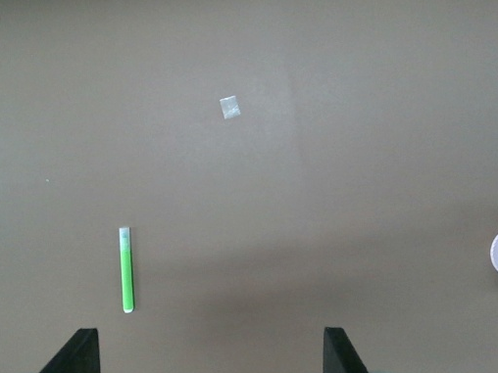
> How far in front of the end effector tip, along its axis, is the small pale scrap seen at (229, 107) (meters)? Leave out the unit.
0.413
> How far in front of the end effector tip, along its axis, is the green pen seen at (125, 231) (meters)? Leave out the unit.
0.417
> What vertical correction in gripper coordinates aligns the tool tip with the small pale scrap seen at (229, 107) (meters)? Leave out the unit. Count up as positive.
0.153
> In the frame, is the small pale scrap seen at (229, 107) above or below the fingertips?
above
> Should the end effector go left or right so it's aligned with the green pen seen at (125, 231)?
left
